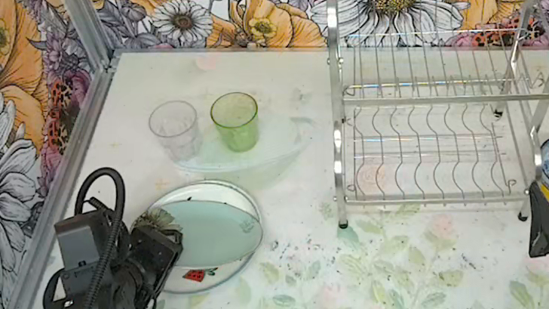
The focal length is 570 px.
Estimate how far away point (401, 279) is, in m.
0.92
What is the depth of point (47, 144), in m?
1.06
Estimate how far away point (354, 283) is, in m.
0.91
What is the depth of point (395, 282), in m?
0.92
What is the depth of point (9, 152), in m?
0.94
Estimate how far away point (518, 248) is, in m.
0.96
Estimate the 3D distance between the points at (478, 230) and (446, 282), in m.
0.12
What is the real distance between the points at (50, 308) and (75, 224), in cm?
9.1
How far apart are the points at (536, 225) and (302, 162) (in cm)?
51.9
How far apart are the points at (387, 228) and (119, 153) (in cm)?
52.2
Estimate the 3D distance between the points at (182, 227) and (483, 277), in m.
0.49
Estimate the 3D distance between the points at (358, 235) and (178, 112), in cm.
38.8
